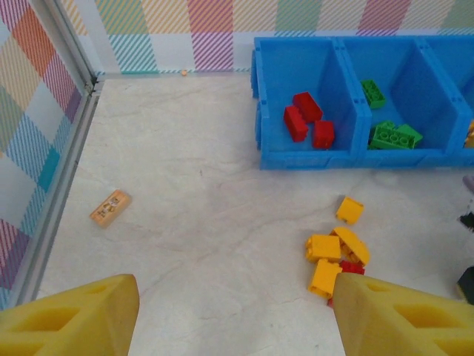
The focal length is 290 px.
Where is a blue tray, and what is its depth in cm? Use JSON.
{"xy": [430, 98], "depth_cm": 49.5}
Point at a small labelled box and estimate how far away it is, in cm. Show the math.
Pixel: (112, 207)
Edges: (96, 222), (125, 194)
Apparent size = sqrt((125 - 96)^2 + (222 - 194)^2) = 40 px
Physical size: about 6.1 cm
Distance = focal length * physical size / apparent size = 290 * 6.1 / 40 = 44.2 cm
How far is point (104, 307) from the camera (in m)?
0.070
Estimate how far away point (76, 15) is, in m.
0.566
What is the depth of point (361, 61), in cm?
56.9
